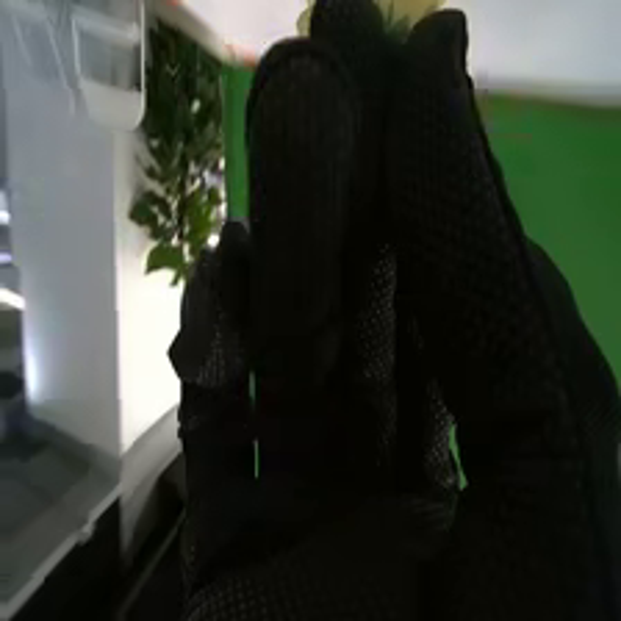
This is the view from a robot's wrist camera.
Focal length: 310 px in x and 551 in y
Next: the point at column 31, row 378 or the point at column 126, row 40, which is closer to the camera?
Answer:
The point at column 126, row 40 is nearer.
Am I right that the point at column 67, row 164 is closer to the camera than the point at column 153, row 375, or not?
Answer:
yes
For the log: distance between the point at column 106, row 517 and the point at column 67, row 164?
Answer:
Roughly 5.6 ft in a straight line.
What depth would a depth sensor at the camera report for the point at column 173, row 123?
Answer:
8.4 ft from the camera.
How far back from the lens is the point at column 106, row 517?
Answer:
Around 9.1 ft.
